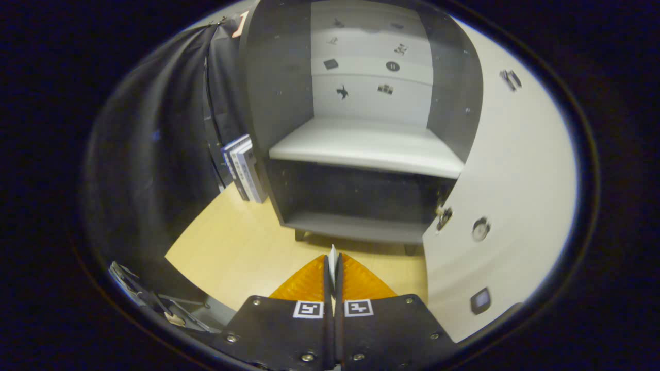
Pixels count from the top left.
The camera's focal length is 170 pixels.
the point at [224, 216] vs the shelf at [366, 147] nearer: shelf at [366, 147]
the point at [380, 266] depth from viewpoint (cm): 40.0
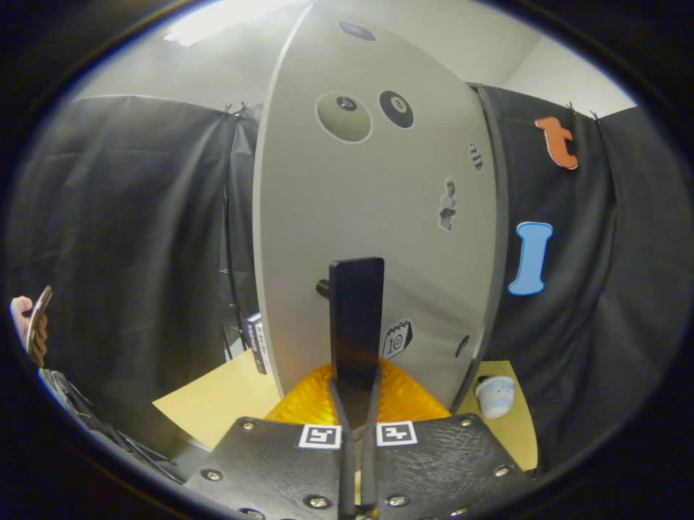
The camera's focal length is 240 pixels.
the point at [252, 123] depth from viewpoint (cm): 74.5
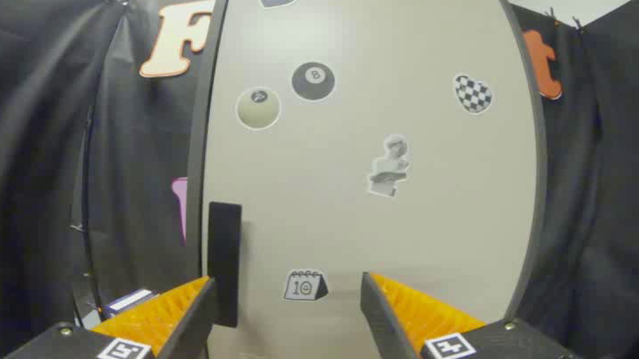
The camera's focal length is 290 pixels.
the cabinet door at [374, 190] depth from viewpoint (cm): 23.7
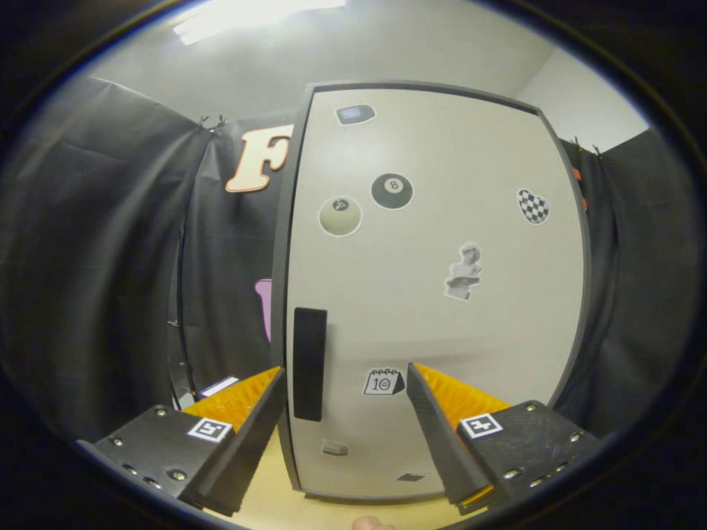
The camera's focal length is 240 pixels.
the pale grey sticker-covered cabinet door at [432, 294] depth from viewpoint (cm): 20.1
